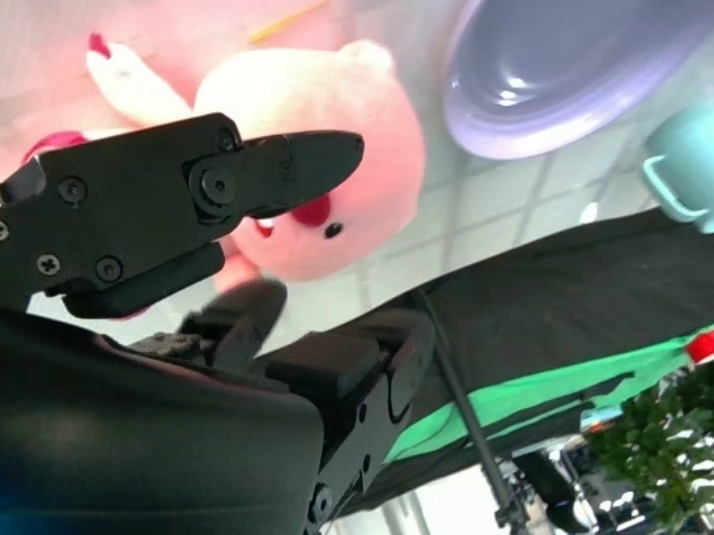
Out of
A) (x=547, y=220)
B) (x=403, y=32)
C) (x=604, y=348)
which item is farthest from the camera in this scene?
(x=604, y=348)

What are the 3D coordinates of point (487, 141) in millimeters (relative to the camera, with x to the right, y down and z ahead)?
(88, -85, 358)

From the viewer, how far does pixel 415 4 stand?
0.28 m

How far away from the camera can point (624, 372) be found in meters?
1.03

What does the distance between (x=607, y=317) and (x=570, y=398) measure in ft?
0.85

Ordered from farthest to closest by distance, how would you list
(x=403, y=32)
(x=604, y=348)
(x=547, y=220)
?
(x=604, y=348) → (x=547, y=220) → (x=403, y=32)

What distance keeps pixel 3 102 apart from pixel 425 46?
0.719 ft

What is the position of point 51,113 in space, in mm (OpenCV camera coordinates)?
(-145, -74, 241)

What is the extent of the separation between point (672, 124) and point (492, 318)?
49.9 centimetres

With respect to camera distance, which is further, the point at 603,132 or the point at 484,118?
the point at 603,132

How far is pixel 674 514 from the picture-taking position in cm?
349.6

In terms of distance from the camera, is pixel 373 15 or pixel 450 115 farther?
pixel 450 115

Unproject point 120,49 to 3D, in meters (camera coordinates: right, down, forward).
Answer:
(-0.107, -0.099, 0.231)

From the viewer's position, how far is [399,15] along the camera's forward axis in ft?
0.91

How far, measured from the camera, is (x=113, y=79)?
0.786 ft

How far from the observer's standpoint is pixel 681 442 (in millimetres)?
3437

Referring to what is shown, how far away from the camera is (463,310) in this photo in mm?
920

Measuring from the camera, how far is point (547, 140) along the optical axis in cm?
37.9

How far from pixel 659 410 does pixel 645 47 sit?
12.544 feet

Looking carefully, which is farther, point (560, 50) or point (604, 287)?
point (604, 287)

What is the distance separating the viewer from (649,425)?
3529 mm

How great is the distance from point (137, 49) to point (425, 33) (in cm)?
15.4

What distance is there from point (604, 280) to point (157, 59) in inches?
36.70
